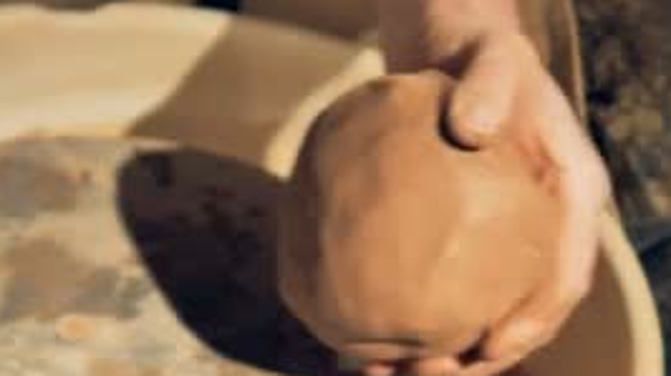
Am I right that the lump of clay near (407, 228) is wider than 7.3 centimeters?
yes
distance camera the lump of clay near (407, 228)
0.90 meters
